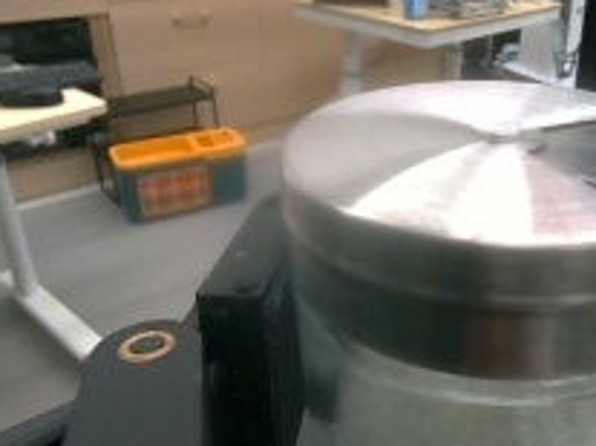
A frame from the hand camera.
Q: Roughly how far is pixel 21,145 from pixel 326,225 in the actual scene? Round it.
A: 91 inches
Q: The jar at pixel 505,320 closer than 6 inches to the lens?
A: Yes
